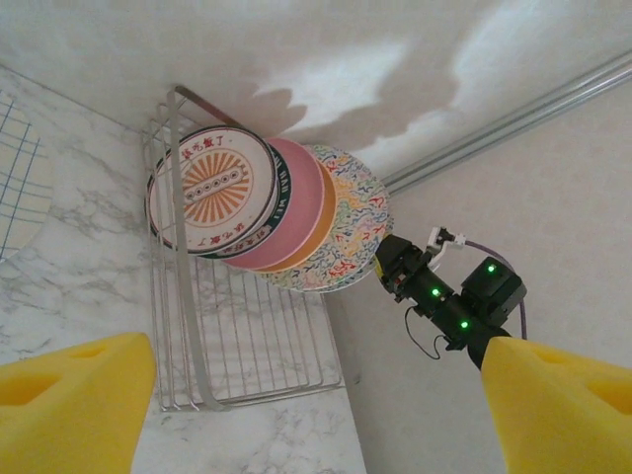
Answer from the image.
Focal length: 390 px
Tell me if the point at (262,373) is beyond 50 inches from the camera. Nope
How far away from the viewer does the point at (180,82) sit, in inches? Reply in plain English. From where the picture was taken, the point at (180,82) is about 19.6 inches away.
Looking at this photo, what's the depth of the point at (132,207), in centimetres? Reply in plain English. Along the camera's viewing axis, the point at (132,207) is 49.9 centimetres out.
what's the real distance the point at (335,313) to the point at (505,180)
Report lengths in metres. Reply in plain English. The distance separating the point at (335,313) and the point at (505,180) is roughly 0.440 metres.
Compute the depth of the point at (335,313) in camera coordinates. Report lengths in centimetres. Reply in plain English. The range from the camera to the point at (335,313) is 85.3 centimetres.
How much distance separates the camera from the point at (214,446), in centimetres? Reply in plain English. In camera coordinates, the point at (214,446) has a depth of 45.4 centimetres.
